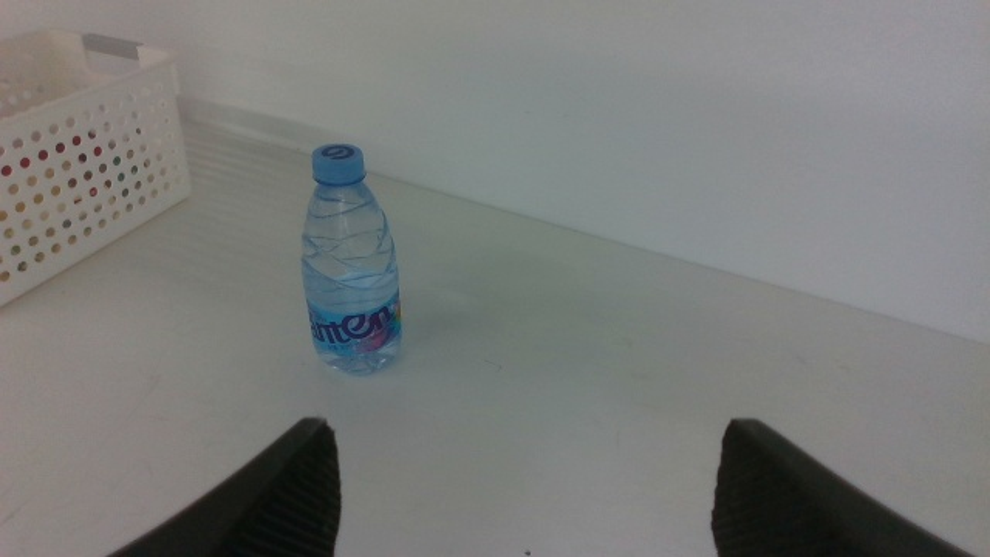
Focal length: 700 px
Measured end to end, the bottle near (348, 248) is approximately 16.3 cm.
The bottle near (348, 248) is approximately 6.0 cm in width.
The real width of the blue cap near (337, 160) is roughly 3.0 cm.
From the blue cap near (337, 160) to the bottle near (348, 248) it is 5.7 cm.
